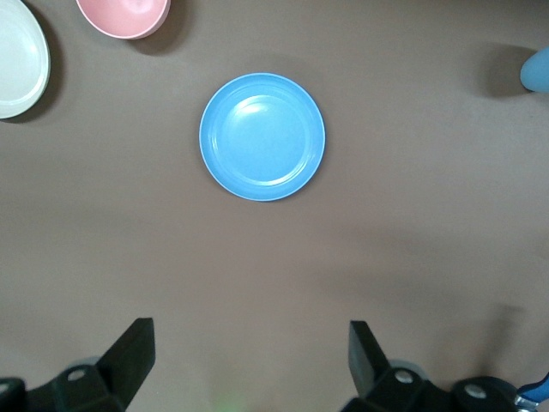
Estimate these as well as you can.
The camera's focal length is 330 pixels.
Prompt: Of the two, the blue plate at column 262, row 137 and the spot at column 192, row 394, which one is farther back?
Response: the spot at column 192, row 394

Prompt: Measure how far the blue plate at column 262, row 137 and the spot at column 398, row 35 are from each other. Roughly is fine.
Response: approximately 26cm

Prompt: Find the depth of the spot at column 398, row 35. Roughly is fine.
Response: approximately 50cm

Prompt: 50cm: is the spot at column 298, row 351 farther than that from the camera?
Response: yes

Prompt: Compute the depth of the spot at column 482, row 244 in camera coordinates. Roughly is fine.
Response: approximately 57cm

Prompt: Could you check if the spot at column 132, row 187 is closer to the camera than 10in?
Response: no

